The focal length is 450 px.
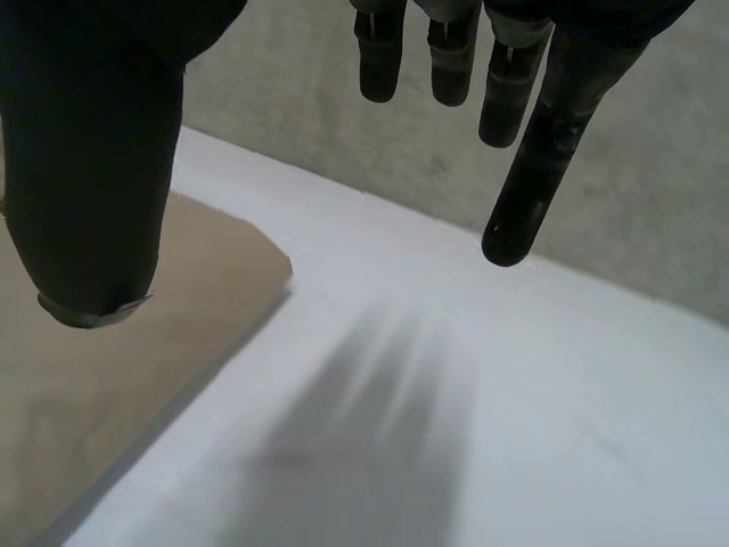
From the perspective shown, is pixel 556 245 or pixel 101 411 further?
pixel 556 245

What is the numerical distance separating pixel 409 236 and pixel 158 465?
1.302 ft

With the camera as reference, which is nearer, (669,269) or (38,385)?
(38,385)

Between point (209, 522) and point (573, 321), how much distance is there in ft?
1.27

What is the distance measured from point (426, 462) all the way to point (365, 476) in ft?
0.12

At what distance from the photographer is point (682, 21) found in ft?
1.65

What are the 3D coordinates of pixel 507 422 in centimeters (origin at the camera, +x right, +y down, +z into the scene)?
(9.0, 9.4, 27.4)

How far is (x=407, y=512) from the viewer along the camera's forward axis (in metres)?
0.20

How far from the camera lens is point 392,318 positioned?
0.35 m

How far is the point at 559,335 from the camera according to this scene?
0.41 meters

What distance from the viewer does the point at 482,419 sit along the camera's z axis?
0.885 ft

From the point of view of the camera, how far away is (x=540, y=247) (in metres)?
0.63

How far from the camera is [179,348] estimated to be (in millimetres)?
252

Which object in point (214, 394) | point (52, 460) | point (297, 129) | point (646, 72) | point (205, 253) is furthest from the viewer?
point (297, 129)

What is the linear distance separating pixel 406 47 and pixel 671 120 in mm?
340

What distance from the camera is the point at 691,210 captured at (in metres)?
0.56

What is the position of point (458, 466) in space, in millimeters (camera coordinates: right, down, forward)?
(51, 102, 232)
